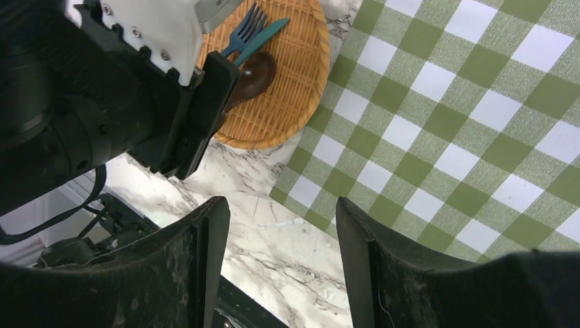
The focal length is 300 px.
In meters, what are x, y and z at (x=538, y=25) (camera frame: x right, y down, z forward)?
(0.167, -0.095, 0.199)

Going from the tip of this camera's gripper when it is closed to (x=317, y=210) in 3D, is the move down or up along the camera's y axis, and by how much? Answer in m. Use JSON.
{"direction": "down", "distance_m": 0.025}

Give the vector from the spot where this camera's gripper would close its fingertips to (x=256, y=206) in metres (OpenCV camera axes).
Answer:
(-0.036, 0.030, 0.206)

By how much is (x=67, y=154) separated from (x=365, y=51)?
0.222 metres

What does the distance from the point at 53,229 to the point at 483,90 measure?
2.516ft

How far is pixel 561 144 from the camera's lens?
212mm

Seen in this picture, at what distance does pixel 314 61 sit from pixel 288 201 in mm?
137

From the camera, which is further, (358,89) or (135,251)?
(358,89)

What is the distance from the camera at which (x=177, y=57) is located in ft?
0.503

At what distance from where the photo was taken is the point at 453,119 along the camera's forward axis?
0.237m

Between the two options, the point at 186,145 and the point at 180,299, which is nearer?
the point at 180,299

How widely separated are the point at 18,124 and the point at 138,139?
80 mm

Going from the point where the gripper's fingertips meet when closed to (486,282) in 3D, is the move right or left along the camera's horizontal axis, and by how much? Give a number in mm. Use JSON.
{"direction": "right", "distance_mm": 30}

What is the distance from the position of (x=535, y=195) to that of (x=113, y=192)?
540mm

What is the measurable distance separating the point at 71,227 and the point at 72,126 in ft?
1.838

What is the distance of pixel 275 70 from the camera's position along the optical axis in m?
0.282

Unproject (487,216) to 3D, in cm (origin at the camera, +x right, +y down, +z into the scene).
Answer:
(16.4, 4.3, 24.6)

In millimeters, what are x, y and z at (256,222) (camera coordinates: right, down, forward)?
(-42, 69, 362)

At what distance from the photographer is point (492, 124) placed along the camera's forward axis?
0.741 ft

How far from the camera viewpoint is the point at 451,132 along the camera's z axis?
240mm

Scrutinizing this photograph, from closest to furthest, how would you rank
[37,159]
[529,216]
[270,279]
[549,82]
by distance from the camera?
[37,159] → [549,82] → [529,216] → [270,279]

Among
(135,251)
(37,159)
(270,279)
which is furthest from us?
(270,279)

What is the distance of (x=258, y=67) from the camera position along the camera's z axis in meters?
0.275

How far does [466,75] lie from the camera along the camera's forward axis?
22.5 cm

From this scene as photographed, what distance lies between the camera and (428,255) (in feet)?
0.243

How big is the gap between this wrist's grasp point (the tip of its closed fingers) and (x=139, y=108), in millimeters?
96
